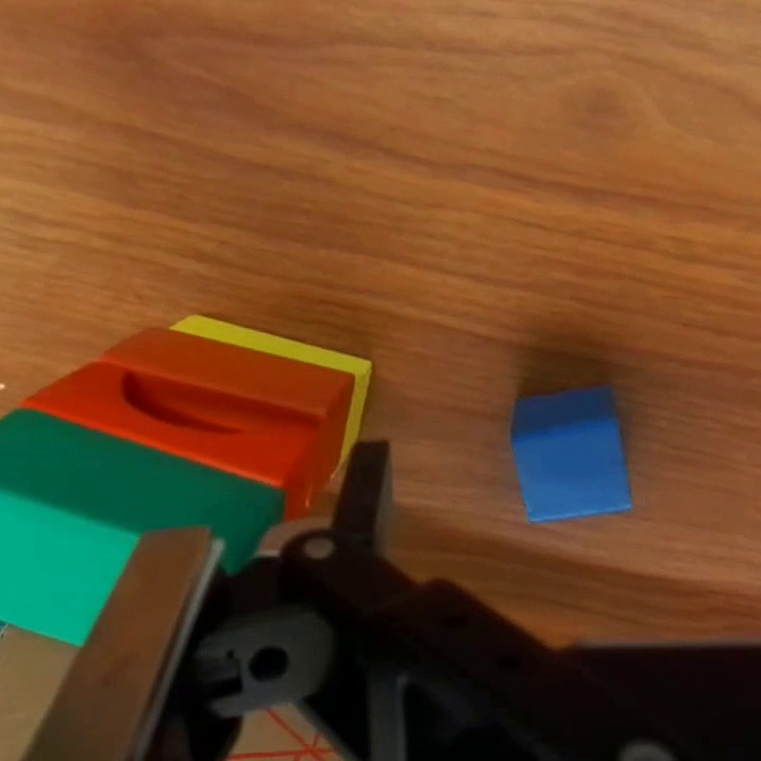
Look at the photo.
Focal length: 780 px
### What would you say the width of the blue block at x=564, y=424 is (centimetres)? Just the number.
3.0

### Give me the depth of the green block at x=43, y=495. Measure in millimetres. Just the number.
143

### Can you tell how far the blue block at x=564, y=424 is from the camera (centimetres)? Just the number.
21.7

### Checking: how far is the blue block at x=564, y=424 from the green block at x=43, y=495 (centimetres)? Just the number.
12.9

